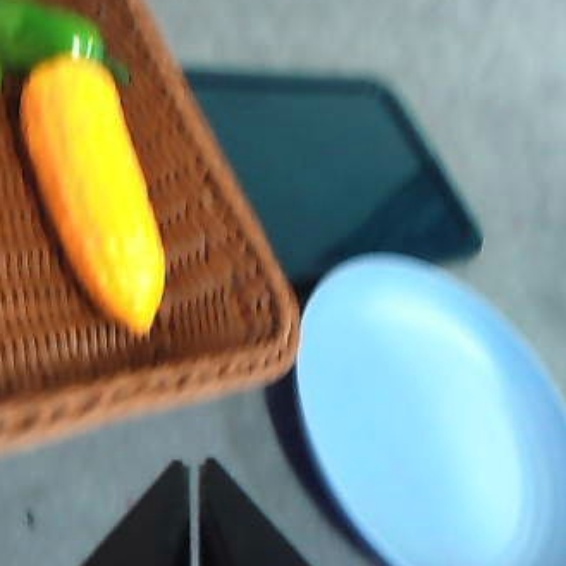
Suppose a half-photo thumbnail must exclude the long orange-yellow corn cob. Which half, right or left, should it show? -> Right.
If the gripper swept sideways toward the long orange-yellow corn cob, which of its sides, left or right, would the gripper reach last, as seen from the camera? -> Left.
